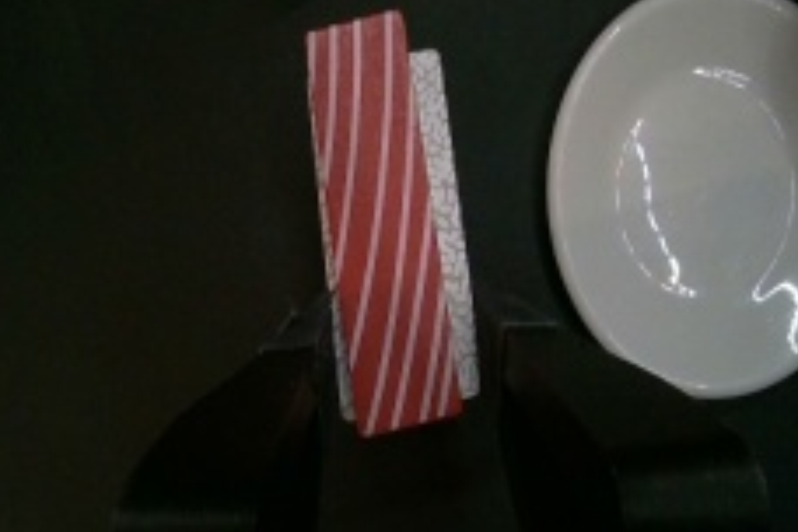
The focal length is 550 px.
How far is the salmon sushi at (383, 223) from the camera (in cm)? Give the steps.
Actual size ≈ 3.4 cm
Edge pixels: (324, 230), (459, 215)
Size in pixels = √((459 − 324)² + (230 − 215)²) = 136 px
Distance from the camera = focal length × actual size / size in pixels = 550 × 3.4 / 136 = 13.8 cm
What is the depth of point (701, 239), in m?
0.171
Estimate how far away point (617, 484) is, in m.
0.073
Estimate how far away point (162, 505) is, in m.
0.072
